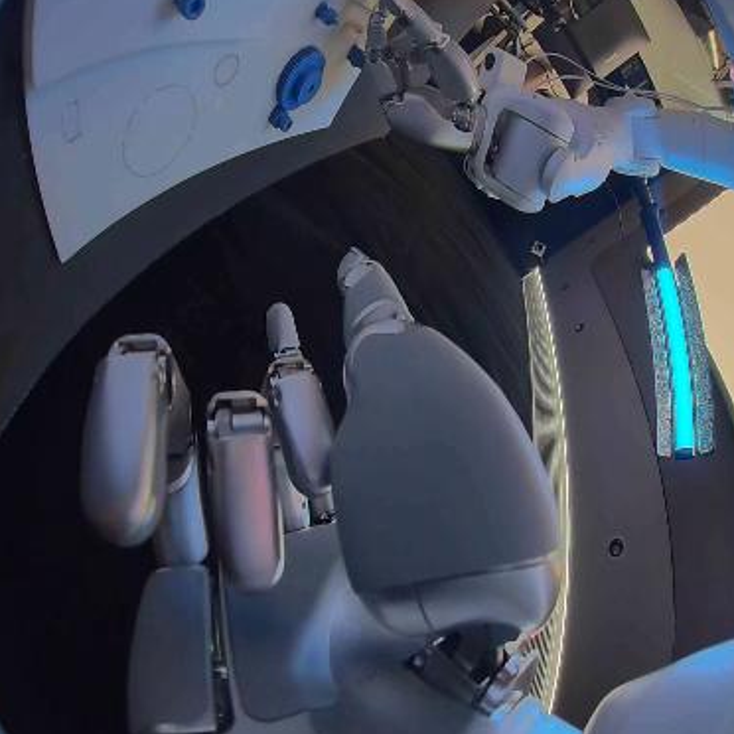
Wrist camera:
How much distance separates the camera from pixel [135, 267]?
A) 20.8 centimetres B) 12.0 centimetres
A
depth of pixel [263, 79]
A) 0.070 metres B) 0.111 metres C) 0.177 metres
C
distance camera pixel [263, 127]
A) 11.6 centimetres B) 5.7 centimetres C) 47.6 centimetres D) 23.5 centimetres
D
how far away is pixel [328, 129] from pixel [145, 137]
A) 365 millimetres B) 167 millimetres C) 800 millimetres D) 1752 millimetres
A
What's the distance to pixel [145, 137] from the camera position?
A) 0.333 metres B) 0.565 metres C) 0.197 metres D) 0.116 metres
D
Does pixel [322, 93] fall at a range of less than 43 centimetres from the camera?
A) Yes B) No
A
